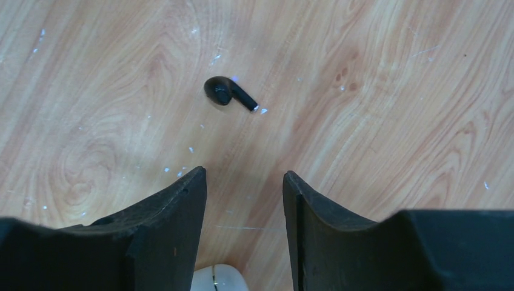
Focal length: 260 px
Q: Is the black earbud leftward or rightward of the gripper?
A: Left
Q: How far in the gripper's pointing direction does the black earbud lie beyond the fingertips?
A: ~34 millimetres
